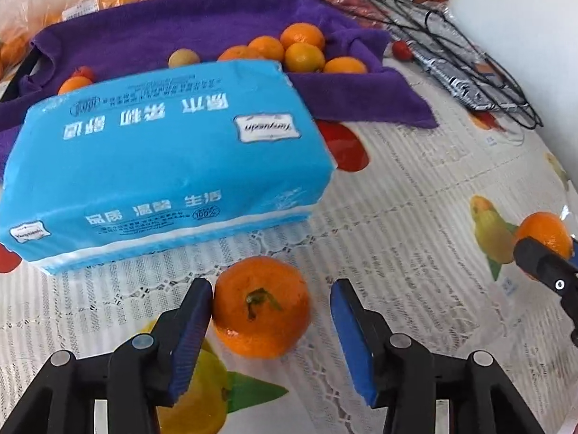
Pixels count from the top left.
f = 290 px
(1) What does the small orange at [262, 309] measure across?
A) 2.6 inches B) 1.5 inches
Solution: B) 1.5 inches
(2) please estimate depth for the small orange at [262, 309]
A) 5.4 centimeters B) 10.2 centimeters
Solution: B) 10.2 centimeters
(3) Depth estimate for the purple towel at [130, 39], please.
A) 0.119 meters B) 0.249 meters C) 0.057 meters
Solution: B) 0.249 meters
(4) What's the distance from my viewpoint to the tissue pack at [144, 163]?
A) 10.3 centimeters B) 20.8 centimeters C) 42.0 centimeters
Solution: A) 10.3 centimeters
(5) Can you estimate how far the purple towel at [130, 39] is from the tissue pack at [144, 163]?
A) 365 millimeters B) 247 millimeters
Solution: B) 247 millimeters
